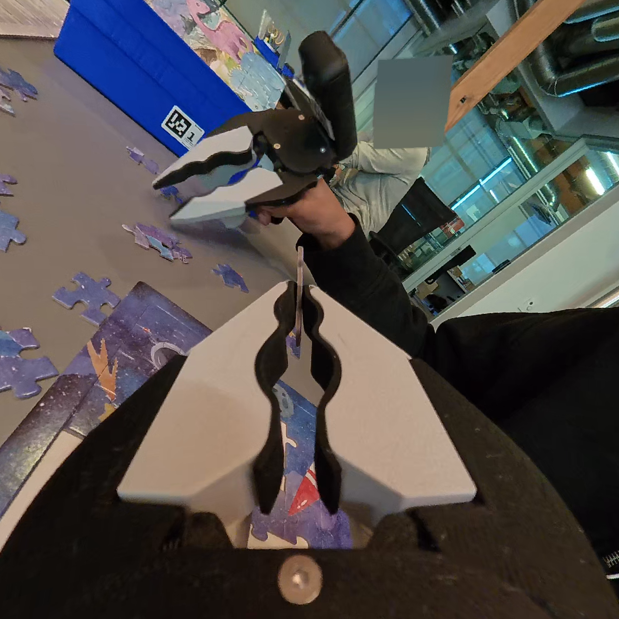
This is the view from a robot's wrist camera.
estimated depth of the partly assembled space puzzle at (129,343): 21.3 centimeters
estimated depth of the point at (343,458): 7.0 centimeters
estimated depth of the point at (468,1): 420.7 centimeters
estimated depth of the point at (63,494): 6.2 centimeters
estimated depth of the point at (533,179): 366.7 centimeters
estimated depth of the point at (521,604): 4.7 centimeters
